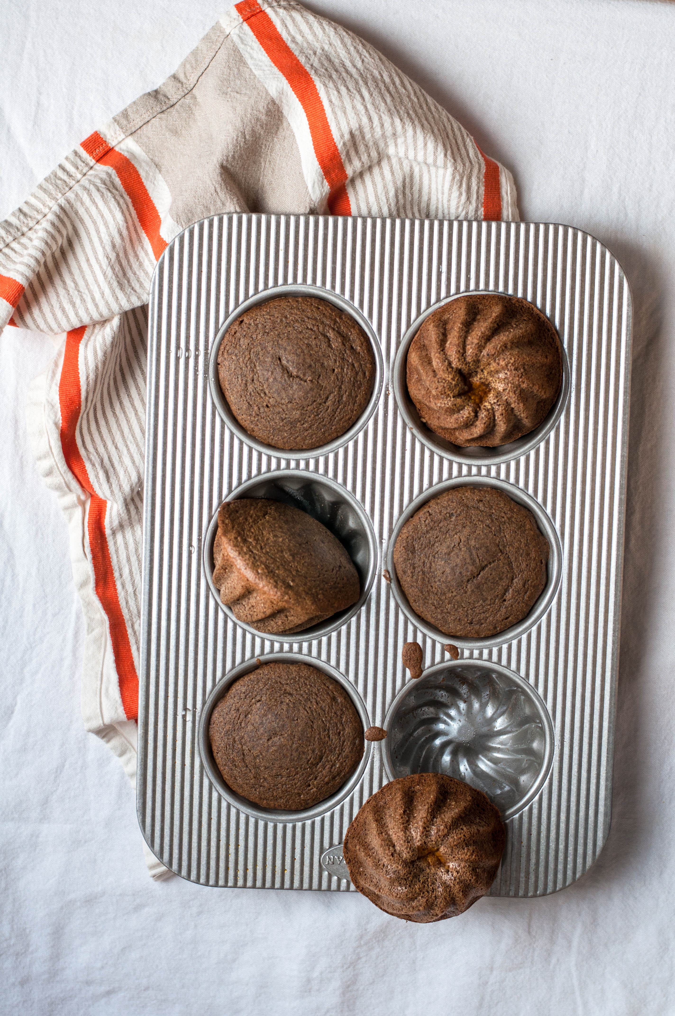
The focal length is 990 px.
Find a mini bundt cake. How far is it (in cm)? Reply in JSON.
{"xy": [424, 847], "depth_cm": 55.5}
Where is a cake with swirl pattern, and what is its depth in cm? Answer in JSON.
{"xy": [485, 370], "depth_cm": 56.2}
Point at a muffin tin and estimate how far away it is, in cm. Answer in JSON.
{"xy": [366, 504], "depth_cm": 59.5}
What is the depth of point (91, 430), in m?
0.66
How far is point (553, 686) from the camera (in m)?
0.60
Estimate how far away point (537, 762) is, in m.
0.62
